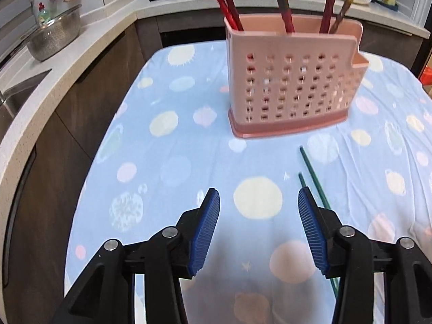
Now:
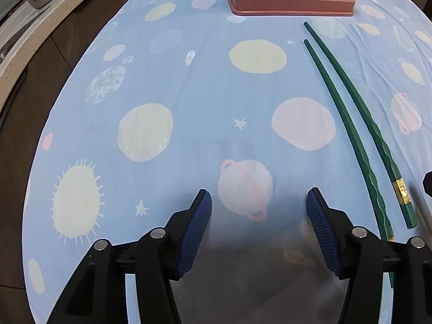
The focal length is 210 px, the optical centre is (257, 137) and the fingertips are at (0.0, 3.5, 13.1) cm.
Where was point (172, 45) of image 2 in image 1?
[182, 179]
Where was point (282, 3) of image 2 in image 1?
[280, 126]
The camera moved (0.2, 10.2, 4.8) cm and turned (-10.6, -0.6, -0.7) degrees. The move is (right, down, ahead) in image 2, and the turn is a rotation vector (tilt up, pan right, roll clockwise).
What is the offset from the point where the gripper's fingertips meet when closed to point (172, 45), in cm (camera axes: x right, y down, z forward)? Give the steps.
In image 1: (182, 179)
Lens distortion: too large to triangulate
Estimated depth ≈ 19.4 cm
Right of the camera ≈ -9.0 cm
Down from the camera ≈ -9.7 cm
Offset = (right, down, depth) - fingertips = (-9.0, -9.7, 19.4) - (0.0, 3.5, 13.1) = (-9.0, -13.2, 6.3) cm
Between the fingers? no
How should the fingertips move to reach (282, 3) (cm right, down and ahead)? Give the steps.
In image 1: (280, 126)
Lens distortion: too large to triangulate
Estimated depth ≈ 22.2 cm
Right of the camera ≈ 3.1 cm
Down from the camera ≈ -16.7 cm
Offset = (right, down, depth) - fingertips = (3.1, -16.7, 22.2) - (0.0, 3.5, 13.1) = (3.1, -20.2, 9.1) cm
Between the fingers? no
